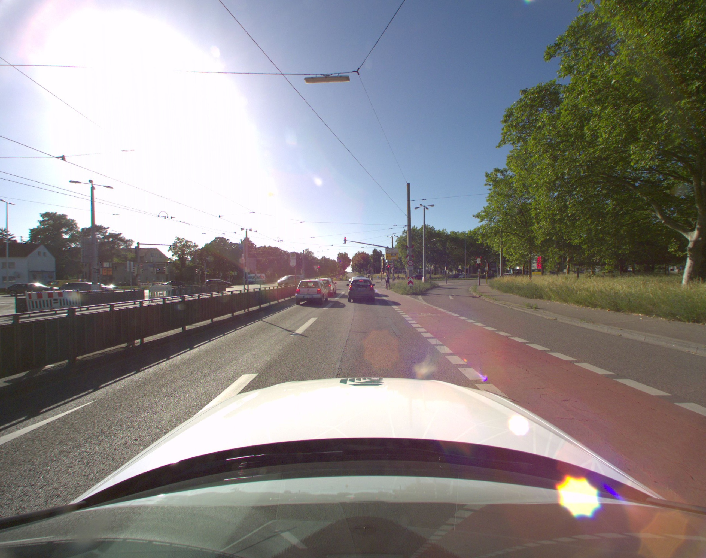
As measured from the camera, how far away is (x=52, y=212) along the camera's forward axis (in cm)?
6706

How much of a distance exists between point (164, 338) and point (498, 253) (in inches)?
1308

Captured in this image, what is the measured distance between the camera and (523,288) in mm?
17647

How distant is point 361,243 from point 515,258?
19837mm

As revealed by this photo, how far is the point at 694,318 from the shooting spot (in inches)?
288

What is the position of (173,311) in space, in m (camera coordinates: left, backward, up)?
(4.95, -7.09, -0.91)

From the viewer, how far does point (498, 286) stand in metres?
22.6

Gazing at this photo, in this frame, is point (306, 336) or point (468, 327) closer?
point (306, 336)

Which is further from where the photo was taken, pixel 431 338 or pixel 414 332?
pixel 414 332

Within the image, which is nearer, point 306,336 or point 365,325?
point 306,336

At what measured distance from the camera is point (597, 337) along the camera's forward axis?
6.51m

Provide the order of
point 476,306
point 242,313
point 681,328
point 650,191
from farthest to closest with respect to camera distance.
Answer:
point 650,191 > point 476,306 > point 242,313 > point 681,328

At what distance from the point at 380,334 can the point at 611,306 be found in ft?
30.3

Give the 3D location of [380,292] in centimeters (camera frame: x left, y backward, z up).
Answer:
(-218, -2516, -144)

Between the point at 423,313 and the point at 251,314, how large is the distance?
721cm

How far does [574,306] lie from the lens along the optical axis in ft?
38.0

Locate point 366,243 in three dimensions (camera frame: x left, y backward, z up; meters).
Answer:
(-1.24, -38.87, 4.87)

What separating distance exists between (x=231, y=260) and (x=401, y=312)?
7190 centimetres

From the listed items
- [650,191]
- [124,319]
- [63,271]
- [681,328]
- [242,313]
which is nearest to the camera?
[124,319]

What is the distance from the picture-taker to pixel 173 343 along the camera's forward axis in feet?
20.6

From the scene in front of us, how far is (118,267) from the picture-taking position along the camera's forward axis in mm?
75276

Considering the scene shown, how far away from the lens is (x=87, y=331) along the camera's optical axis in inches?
191

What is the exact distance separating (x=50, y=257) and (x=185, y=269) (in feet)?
91.2
